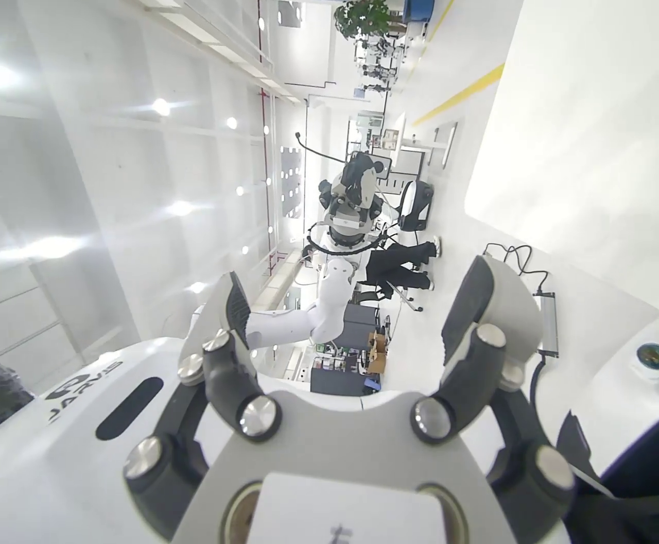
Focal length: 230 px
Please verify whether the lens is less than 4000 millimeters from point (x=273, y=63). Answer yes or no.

no

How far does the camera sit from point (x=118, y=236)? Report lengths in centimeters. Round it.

It's roughly 406 centimeters from the lens.

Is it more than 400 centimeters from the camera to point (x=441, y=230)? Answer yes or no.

no

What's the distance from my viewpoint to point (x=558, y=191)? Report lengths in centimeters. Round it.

Roughly 35 centimeters.

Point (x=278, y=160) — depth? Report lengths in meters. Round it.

Roughly 7.43 meters.

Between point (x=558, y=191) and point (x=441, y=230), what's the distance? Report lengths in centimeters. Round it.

Just about 237 centimeters.

